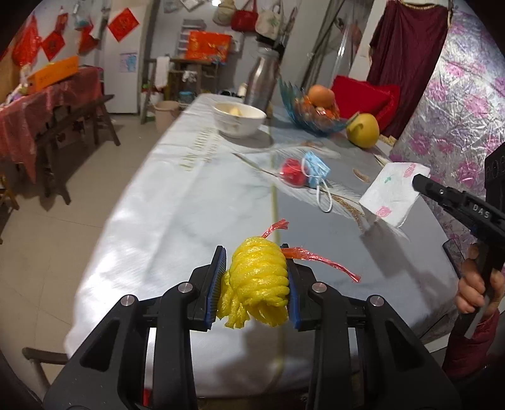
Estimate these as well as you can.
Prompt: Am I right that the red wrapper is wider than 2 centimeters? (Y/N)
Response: Y.

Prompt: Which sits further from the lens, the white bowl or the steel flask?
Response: The steel flask.

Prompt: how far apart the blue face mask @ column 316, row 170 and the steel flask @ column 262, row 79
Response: About 29.1 centimeters.

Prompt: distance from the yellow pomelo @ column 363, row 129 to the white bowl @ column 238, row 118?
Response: About 46.1 centimeters.

